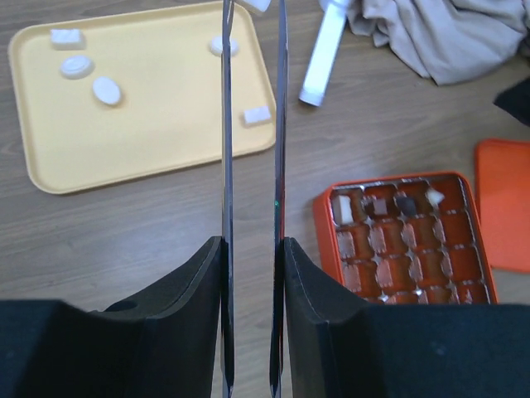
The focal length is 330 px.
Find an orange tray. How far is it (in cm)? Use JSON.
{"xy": [424, 257], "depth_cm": 40.9}
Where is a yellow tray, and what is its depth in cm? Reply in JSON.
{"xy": [84, 144], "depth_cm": 39.6}
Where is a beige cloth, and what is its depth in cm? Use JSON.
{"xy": [451, 41], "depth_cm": 45.2}
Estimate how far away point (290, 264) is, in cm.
10.7
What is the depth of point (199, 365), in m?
0.082
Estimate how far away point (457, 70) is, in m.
0.458
